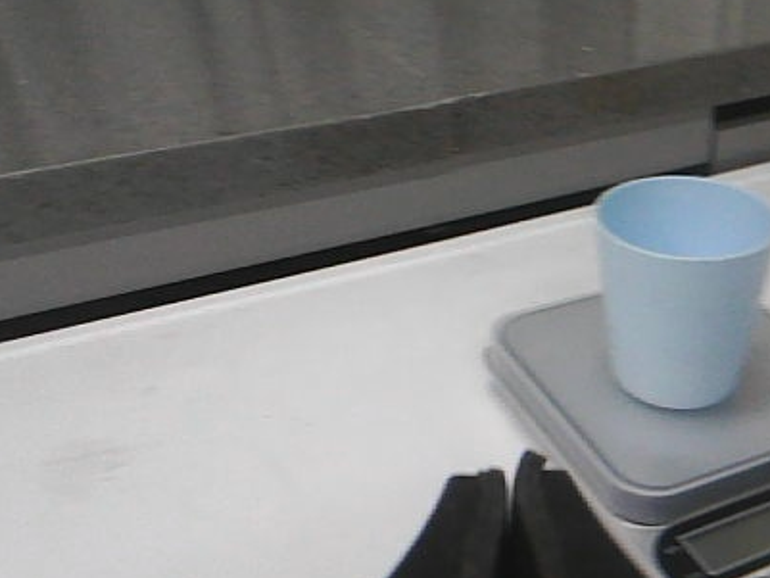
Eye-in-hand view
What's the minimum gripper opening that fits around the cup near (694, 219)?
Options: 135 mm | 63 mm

63 mm

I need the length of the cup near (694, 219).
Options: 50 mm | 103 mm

103 mm

